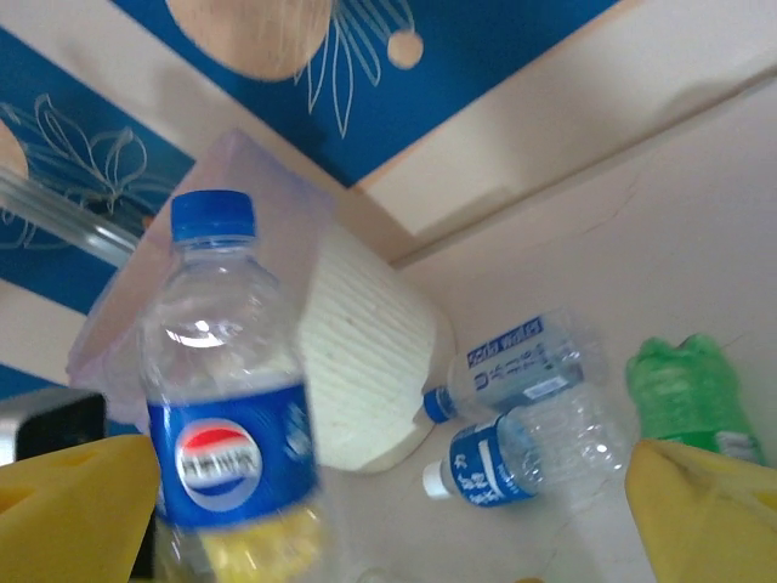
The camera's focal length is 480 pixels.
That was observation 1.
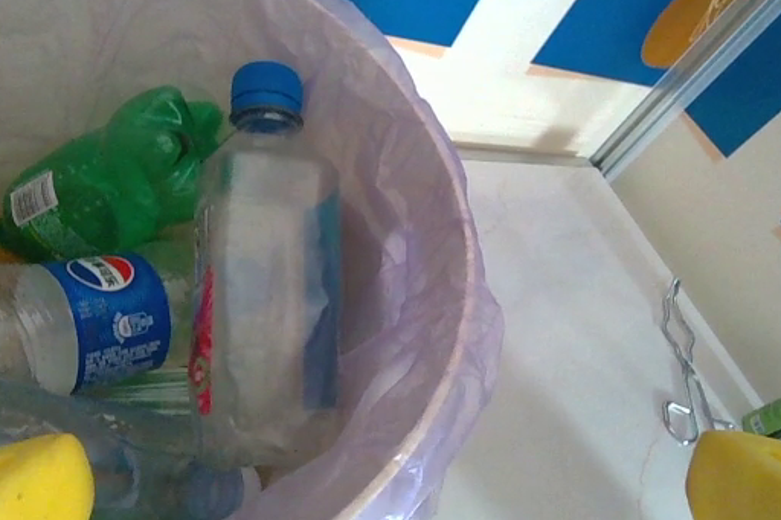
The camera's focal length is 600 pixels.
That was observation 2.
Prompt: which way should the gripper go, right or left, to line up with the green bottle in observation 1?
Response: right

